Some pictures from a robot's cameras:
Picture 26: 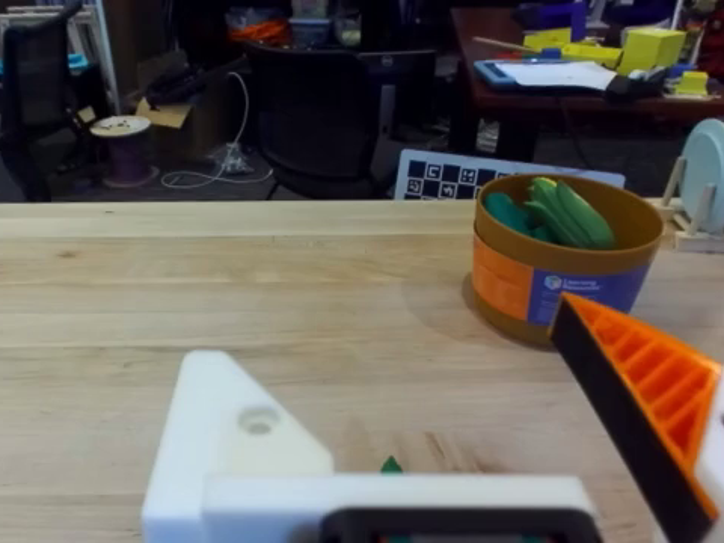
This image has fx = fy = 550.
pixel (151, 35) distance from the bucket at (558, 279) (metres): 3.4
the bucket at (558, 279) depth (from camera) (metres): 0.4
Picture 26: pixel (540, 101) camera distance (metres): 1.5
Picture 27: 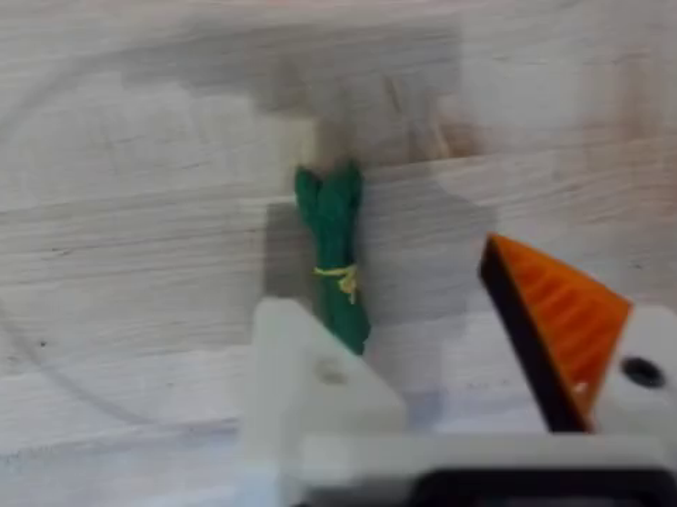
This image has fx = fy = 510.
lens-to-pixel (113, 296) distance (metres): 0.3
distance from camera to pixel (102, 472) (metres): 0.3
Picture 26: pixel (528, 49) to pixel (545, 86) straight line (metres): 0.4
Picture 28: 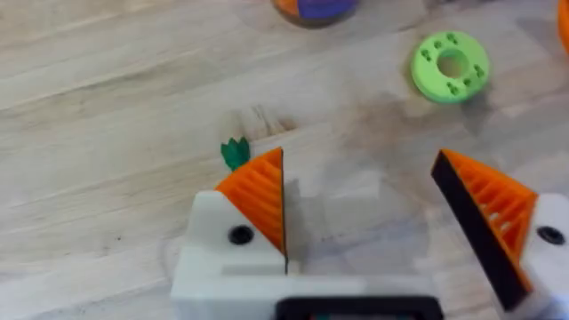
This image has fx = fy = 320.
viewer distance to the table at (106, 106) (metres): 0.5
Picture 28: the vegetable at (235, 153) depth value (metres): 0.4
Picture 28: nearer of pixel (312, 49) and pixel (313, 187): pixel (313, 187)
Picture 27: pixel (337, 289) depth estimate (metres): 0.3
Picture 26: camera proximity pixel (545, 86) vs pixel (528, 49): pixel (545, 86)
